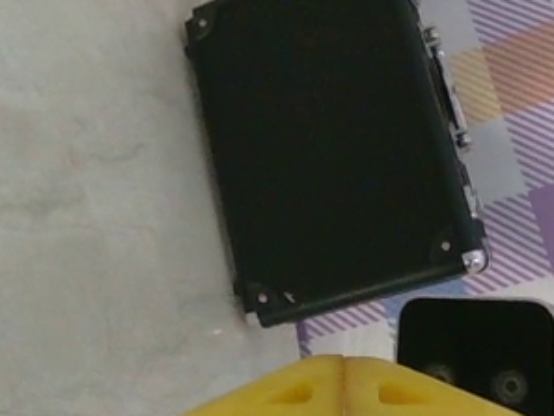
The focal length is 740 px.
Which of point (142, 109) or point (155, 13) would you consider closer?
point (142, 109)

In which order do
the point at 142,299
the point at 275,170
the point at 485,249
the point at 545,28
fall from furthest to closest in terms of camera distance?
the point at 545,28
the point at 275,170
the point at 485,249
the point at 142,299

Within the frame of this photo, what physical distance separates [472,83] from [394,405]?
2.459 feet

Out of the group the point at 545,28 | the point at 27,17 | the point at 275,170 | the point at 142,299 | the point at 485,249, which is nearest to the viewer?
the point at 27,17

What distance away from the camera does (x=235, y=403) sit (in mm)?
81

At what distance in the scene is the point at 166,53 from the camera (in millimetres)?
655

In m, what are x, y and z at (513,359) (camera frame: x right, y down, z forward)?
(0.057, 0.036, 0.178)

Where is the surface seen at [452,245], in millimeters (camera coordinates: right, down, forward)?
(134, 28, 556)

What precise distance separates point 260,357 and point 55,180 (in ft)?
0.874

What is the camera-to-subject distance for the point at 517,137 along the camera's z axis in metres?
0.750

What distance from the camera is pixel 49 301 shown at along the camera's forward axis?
17.23 inches

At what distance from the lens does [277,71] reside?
2.068ft

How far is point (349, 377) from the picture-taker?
0.280 feet

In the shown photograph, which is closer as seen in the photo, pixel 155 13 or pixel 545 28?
pixel 155 13

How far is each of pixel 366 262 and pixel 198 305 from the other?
5.30 inches

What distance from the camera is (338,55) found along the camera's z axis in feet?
1.991

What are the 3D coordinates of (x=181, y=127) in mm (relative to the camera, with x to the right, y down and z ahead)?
(-81, -70, 639)

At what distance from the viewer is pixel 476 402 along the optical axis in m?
0.079

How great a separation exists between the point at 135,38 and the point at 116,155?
126 millimetres

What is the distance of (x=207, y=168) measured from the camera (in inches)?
26.07

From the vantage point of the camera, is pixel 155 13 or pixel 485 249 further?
pixel 155 13

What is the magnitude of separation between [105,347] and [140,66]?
24.2 cm

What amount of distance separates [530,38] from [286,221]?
36.3 centimetres
